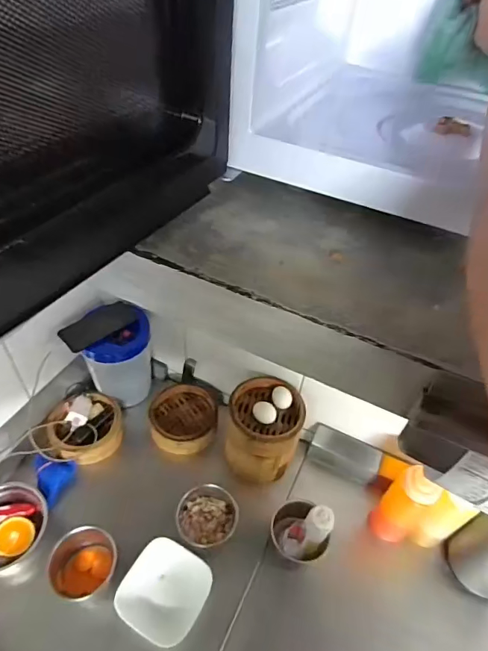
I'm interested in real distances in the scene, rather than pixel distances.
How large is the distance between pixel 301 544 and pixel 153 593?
0.294m

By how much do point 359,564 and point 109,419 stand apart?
70.1 cm

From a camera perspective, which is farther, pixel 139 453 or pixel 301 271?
pixel 139 453

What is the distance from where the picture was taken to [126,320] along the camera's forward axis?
979 mm

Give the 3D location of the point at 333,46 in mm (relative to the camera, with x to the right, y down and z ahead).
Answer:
(96, -298, 451)

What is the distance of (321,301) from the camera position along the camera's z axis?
0.273m

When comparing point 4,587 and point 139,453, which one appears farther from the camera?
point 139,453

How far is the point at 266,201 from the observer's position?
0.361m

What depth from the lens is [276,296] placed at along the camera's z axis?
272 mm

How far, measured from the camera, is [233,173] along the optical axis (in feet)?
1.149

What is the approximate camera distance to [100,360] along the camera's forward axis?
38.91 inches

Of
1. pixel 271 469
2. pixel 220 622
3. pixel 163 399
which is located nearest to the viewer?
pixel 220 622

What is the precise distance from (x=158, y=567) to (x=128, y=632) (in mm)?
110

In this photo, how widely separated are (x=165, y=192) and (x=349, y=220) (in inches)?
6.14

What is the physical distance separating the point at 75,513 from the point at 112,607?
0.327m

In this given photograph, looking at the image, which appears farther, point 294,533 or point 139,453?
point 139,453

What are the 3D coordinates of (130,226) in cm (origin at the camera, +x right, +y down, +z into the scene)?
(-7.1, -6.2, 26.3)

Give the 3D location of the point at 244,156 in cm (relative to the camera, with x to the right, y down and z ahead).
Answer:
(0.0, -13.5, 33.7)

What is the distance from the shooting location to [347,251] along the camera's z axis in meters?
0.315

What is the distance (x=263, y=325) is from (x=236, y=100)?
17.3 centimetres

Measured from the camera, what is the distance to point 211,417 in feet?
3.528

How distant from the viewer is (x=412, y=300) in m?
0.277

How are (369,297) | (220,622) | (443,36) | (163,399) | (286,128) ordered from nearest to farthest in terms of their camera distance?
1. (369,297)
2. (286,128)
3. (443,36)
4. (220,622)
5. (163,399)
